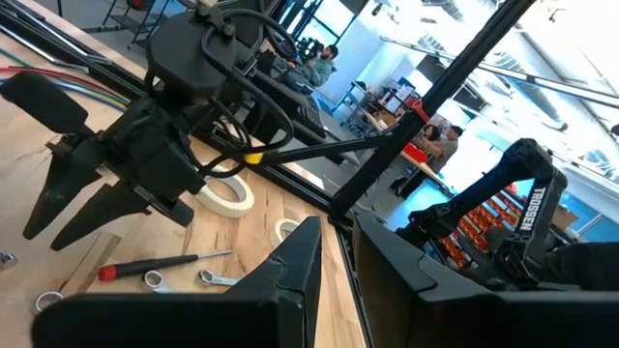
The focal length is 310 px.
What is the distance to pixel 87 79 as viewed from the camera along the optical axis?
1.769 feet

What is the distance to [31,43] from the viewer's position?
520mm

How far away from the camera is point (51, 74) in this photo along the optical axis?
1.581ft

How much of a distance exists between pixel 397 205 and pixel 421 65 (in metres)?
2.302

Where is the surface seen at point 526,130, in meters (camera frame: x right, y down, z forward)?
(3.179, -0.700, 4.605)

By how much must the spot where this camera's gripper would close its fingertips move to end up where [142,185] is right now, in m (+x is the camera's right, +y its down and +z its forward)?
(-0.162, -0.012, 0.170)

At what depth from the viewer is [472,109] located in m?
4.793

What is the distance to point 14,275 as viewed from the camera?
25.3cm

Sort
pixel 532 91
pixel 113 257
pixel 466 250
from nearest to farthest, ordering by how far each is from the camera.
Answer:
pixel 113 257
pixel 466 250
pixel 532 91

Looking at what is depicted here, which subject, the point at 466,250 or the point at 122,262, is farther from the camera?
the point at 466,250

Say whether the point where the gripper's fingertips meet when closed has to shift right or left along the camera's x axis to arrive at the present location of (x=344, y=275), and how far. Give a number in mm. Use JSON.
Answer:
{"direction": "right", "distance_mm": 50}

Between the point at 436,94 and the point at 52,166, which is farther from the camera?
the point at 436,94

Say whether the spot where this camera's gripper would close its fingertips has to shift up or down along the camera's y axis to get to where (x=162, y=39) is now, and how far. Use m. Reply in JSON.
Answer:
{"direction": "up", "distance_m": 0.122}

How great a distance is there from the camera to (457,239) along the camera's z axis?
3447 mm

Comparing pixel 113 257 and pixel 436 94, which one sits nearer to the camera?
pixel 113 257

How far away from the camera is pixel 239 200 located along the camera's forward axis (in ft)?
1.790

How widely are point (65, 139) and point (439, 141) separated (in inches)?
169.26

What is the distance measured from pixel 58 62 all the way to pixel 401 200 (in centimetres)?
416.6

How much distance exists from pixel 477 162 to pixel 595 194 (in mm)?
1678

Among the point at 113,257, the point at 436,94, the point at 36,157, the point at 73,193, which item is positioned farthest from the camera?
the point at 436,94

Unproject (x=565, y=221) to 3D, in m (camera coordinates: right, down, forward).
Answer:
(2.395, 0.423, 2.934)

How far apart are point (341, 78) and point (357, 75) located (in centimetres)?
25.1

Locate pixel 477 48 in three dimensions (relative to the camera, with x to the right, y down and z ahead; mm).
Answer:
(317, -246, 596)

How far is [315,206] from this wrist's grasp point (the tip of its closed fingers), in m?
0.622

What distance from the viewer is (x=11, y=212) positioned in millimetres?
289

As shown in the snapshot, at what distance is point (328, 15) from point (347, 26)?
33.4 centimetres

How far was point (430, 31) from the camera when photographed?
471.6cm
